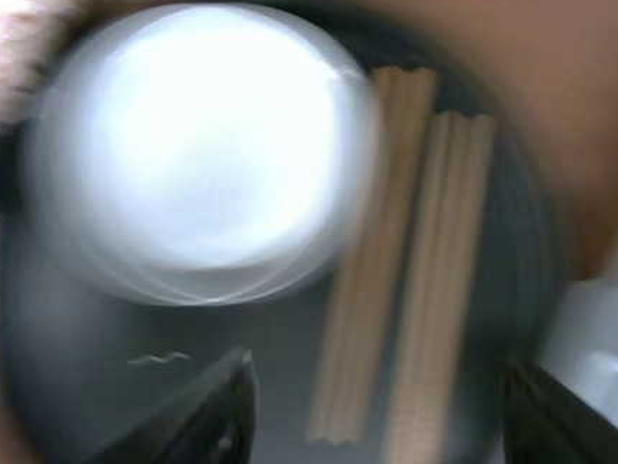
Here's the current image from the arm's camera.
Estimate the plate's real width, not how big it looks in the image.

About 22.5 cm

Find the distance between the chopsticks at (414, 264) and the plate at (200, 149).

About 16.0 cm

